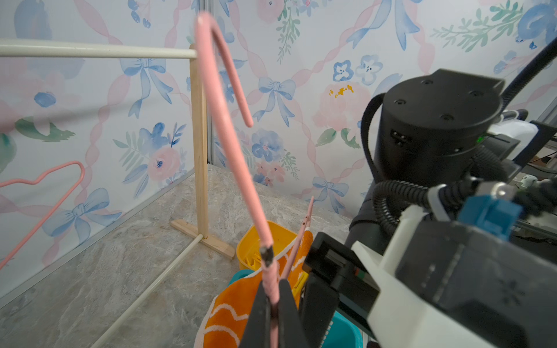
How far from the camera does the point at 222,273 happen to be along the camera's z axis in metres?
0.507

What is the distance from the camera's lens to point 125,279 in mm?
456

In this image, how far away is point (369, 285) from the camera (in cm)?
11.8

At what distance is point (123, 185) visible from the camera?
0.584 m

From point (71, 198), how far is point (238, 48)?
0.637 metres

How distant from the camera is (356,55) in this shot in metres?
0.577

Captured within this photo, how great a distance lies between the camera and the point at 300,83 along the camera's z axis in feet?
2.190

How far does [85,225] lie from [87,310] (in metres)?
0.215

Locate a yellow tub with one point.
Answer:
(255, 241)

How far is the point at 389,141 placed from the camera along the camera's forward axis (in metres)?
0.123

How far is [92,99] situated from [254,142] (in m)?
0.512

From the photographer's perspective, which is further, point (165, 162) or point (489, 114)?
point (165, 162)

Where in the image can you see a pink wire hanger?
[223, 120]

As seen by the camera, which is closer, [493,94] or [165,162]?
[493,94]

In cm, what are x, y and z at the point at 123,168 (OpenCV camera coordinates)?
(-44.2, -2.3, 57.0)

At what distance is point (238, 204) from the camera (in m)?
0.721

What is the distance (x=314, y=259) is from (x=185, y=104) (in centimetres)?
75.1

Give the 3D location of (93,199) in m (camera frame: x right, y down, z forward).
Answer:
(-0.482, 0.056, 0.518)
